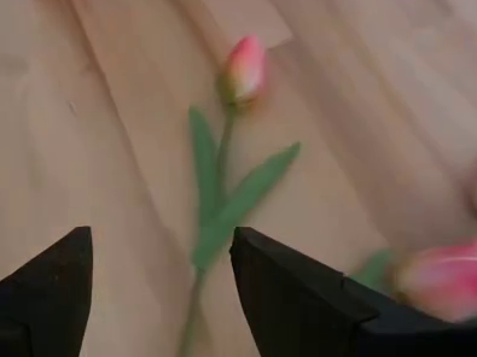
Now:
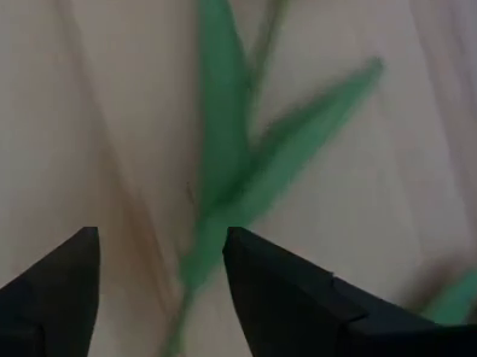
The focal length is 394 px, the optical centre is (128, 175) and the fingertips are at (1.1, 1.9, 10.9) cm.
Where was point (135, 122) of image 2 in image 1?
[164, 189]
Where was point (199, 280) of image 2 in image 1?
[206, 265]
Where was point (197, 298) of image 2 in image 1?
[206, 278]
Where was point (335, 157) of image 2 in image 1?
[281, 197]
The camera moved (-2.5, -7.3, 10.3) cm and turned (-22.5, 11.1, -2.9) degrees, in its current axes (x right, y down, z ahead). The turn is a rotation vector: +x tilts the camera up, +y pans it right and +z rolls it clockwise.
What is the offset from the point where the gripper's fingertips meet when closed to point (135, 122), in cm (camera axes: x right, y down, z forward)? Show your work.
Match in image 1: (164, 189)
Lens distortion: small
Without the rotation = (164, 189) rotated by (22.5, -11.1, 2.9) degrees = (90, 27)
Shift in y = 27 − 122 = -95 px
Pixels from centre = 27 − 175 = -148 px
Depth = (focal length × move down − pixels from centre × move ahead) ÷ shift = (394 × (-7.3) − (-148) × 10.3) ÷ (-95) = (-2876.2 − (-1524.4)) ÷ (-95) = -1351.8 ÷ (-95) = 14.2 cm
Right of the camera = (x − centre x) × depth ÷ focal length = (135 − 128) × 14.2 ÷ 394 = 0.3 cm
Down from the camera = (y − centre y) × depth ÷ focal length = (122 − 175) × 14.2 ÷ 394 = -1.9 cm
From the fingertips = (right, down, depth) − fingertips = (0.3, -1.9, 14.2) − (1.1, 1.9, 10.9) = (-0.8, -3.8, 3.3) cm
Between the fingers? no
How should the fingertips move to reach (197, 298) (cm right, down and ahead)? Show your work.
Match in image 1: (206, 278)
Lens distortion: small
Without the rotation = (206, 278) rotated by (22.5, -11.1, 2.9) degrees = (126, 122)
Shift in y = 122 − 298 = -176 px
Pixels from centre = 122 − 175 = -53 px
Depth = (focal length × move down − pixels from centre × move ahead) ÷ shift = (394 × (-7.3) − (-53) × 10.3) ÷ (-176) = (-2876.2 − (-545.9)) ÷ (-176) = -2330.3 ÷ (-176) = 13.2 cm
Right of the camera = (x − centre x) × depth ÷ focal length = (197 − 128) × 13.2 ÷ 394 = 2.3 cm
Down from the camera = (y − centre y) × depth ÷ focal length = (298 − 175) × 13.2 ÷ 394 = 4.1 cm
From the fingertips = (right, down, depth) − fingertips = (2.3, 4.1, 13.2) − (1.1, 1.9, 10.9) = (1.2, 2.2, 2.3) cm
Between the fingers? no
